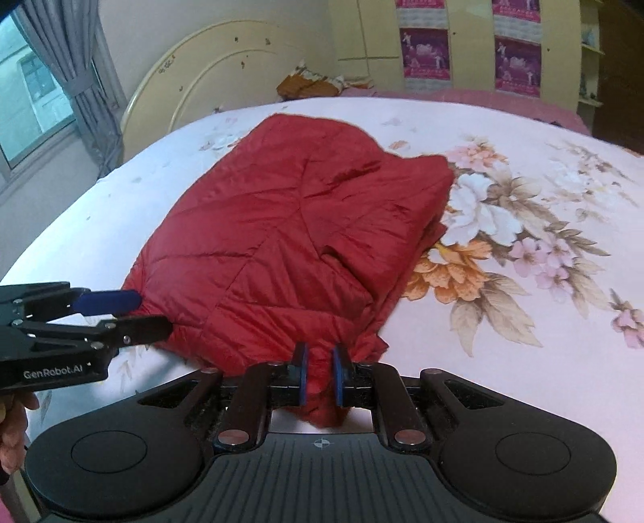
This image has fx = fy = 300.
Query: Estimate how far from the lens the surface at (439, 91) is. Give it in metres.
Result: From the lens, the surface at (439, 91) is about 1.506 m away.
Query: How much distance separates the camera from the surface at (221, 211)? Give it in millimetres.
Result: Along the camera's viewing axis, the surface at (221, 211) is 225 mm out.
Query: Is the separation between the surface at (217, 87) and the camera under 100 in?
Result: Yes
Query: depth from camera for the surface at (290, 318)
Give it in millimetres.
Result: Looking through the camera, the surface at (290, 318) is about 166 mm away.
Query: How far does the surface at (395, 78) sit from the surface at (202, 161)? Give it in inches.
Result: The Euclidean distance from the surface at (202, 161) to the surface at (395, 78) measures 89.7 in.
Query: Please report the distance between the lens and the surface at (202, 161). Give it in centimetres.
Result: The camera sees the surface at (202, 161) at a depth of 50.6 cm.
